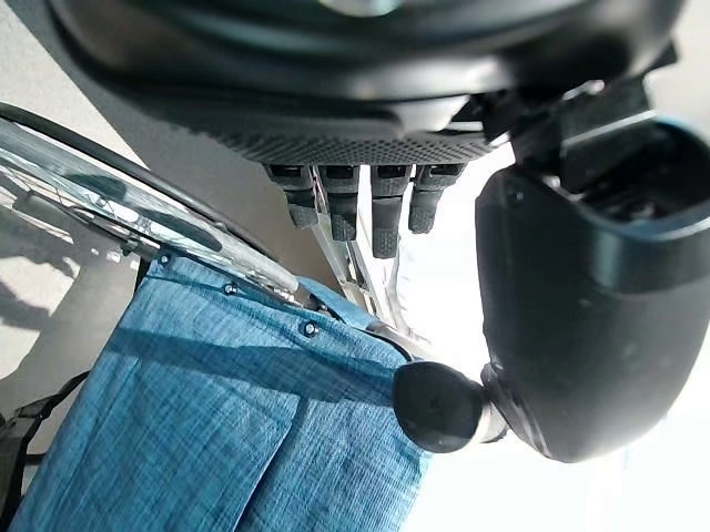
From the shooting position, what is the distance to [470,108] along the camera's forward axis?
63mm

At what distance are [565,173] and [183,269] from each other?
397mm

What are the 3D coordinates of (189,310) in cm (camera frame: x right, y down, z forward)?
(-18.5, 3.2, 34.3)

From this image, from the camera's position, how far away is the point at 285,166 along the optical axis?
0.118 m

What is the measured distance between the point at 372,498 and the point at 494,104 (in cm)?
23.7

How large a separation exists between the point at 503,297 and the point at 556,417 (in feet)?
0.092

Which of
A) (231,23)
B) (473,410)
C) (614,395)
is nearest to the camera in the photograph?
(231,23)

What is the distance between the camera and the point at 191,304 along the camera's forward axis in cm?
34.7

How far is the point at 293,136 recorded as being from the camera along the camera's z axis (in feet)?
0.223

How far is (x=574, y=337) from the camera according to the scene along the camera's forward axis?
0.198 ft

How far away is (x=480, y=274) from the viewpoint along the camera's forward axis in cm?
7.5

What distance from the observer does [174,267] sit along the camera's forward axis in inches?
14.76

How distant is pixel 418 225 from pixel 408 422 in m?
0.092

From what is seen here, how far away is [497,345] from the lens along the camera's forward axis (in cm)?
7.6

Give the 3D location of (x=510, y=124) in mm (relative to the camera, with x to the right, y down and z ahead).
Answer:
(25, -28, 61)

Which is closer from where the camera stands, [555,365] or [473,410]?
[555,365]

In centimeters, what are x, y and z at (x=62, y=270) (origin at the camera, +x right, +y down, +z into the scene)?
(-58.9, -1.6, 64.1)

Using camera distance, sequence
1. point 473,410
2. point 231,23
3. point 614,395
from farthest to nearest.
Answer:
point 473,410, point 614,395, point 231,23

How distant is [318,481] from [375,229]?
0.581ft

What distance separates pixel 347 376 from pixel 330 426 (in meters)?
0.038

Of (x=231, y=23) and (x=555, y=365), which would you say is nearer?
(x=231, y=23)

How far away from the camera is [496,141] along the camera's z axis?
0.069 m

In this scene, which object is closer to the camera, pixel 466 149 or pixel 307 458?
pixel 466 149
